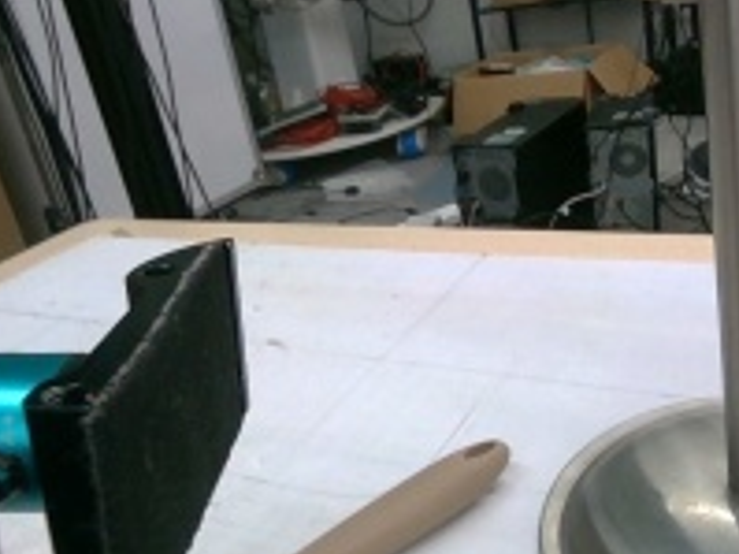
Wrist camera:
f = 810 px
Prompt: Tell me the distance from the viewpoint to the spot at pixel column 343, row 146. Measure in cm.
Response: 289.9

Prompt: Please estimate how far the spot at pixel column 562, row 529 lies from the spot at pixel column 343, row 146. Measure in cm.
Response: 268.4

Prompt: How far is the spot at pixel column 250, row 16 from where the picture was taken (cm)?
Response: 309.1

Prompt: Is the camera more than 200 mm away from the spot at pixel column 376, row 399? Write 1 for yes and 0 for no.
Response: 1

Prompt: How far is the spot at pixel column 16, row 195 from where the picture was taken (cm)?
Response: 223.6

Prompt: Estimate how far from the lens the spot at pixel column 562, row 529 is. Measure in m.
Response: 0.277

